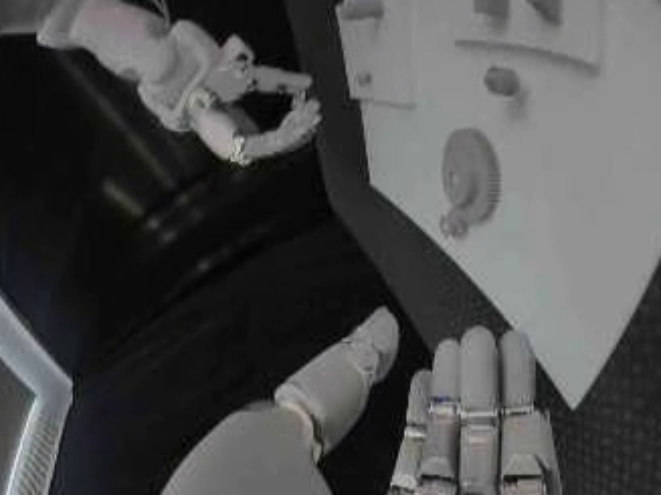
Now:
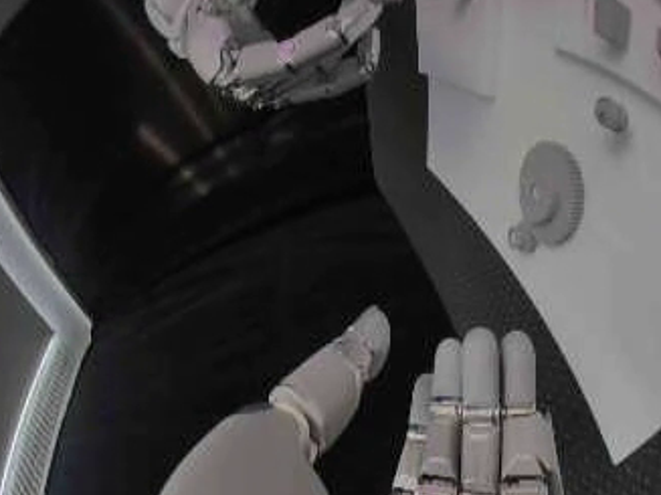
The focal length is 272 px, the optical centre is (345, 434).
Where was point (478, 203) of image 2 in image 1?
[415, 204]
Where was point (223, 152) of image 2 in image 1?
[187, 198]
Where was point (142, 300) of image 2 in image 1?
[120, 352]
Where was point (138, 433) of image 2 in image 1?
[126, 483]
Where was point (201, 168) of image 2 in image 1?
[166, 216]
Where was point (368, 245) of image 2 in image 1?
[333, 268]
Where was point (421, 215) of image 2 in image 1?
[372, 228]
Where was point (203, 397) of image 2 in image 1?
[186, 438]
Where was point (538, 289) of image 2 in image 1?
[475, 268]
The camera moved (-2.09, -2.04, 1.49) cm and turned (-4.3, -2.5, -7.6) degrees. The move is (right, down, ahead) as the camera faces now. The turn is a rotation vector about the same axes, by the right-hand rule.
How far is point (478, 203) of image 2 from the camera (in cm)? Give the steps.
In image 1: (415, 204)
Lens distortion: too large to triangulate
Depth ~ 23.0 cm
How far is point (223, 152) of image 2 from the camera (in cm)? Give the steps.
In image 1: (187, 198)
Lens distortion: too large to triangulate
Depth ~ 78.6 cm
